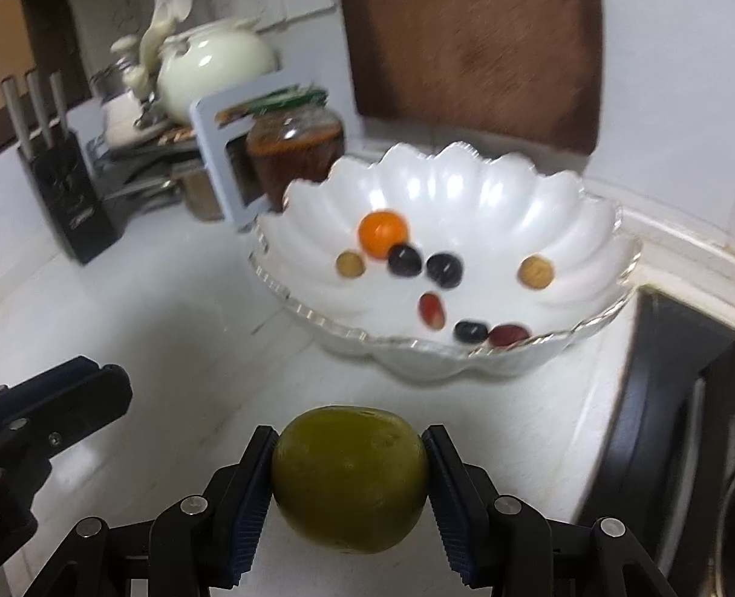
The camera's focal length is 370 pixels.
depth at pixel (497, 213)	0.34 m
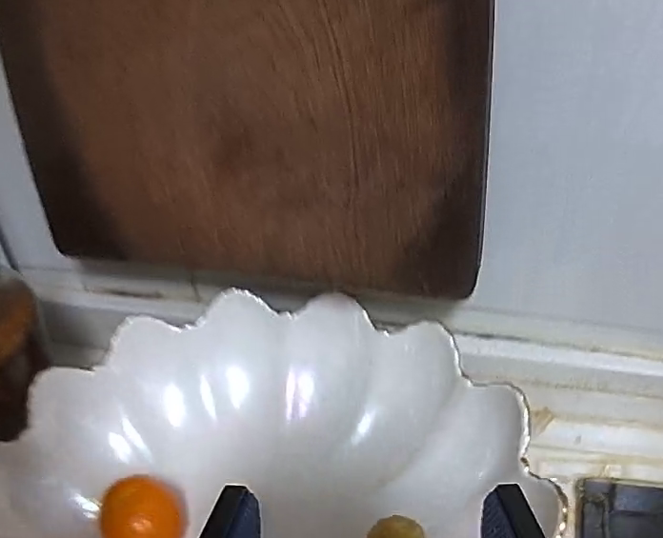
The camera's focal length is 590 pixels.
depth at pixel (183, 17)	0.25 m
